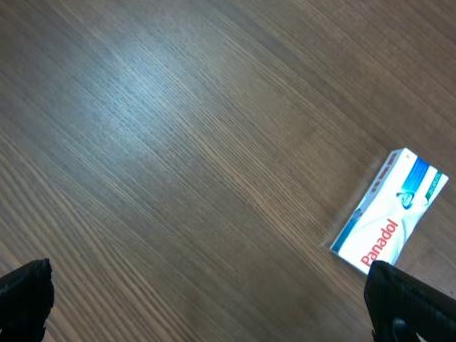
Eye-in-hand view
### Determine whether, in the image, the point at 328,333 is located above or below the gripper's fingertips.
below

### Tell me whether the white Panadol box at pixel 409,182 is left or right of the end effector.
right

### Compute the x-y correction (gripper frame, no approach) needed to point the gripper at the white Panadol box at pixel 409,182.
right by 18.5 cm, down by 7.7 cm

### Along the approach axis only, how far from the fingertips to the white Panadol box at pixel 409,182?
about 19.1 cm

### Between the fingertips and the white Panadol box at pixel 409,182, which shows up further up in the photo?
the white Panadol box at pixel 409,182

